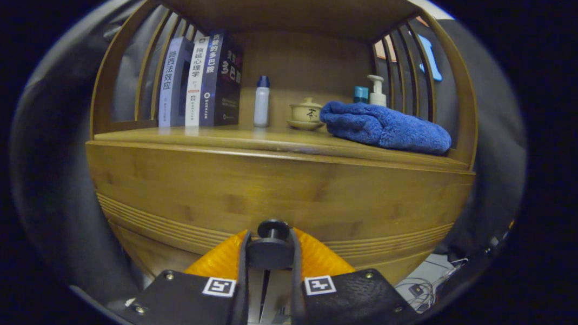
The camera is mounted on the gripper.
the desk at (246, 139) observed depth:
14.2 centimetres
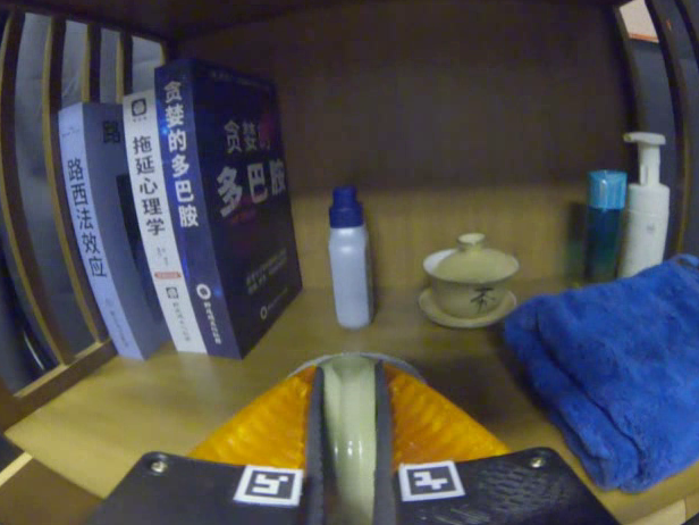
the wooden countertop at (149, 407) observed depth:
22.1 centimetres
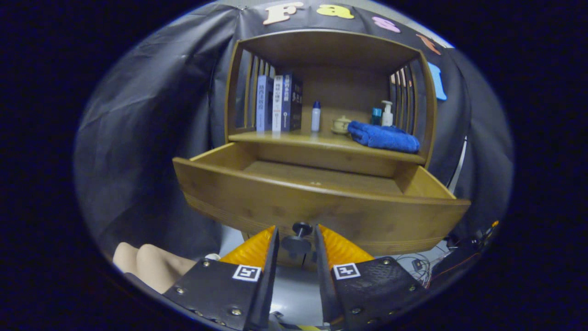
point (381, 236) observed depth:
16.4 centimetres
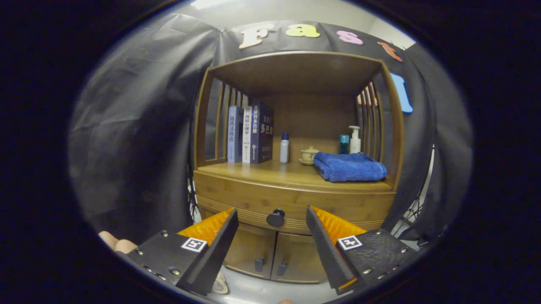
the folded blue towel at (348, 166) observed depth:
30.0 centimetres
